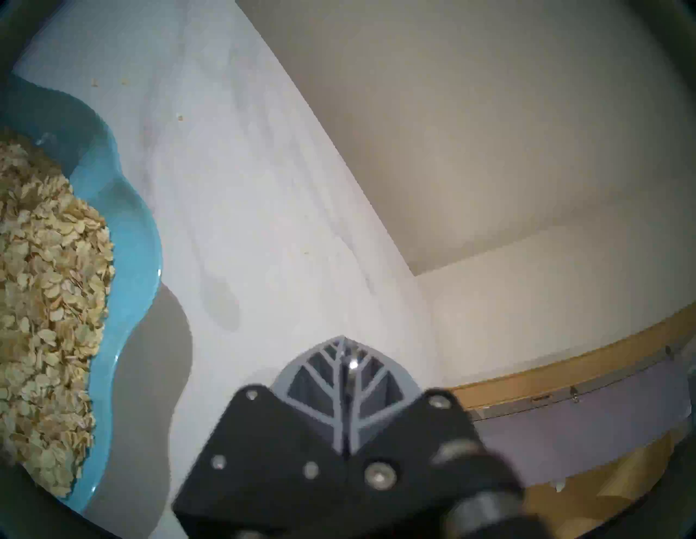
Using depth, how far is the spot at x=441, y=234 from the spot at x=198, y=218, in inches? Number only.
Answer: 44.1
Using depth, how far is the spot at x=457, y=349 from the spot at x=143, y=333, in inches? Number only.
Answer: 44.2
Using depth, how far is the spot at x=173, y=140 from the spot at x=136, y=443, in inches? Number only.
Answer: 10.4
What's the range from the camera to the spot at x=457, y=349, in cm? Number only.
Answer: 106.9
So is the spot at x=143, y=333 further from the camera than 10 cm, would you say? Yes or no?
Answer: Yes.
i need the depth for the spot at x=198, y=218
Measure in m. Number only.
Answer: 0.239
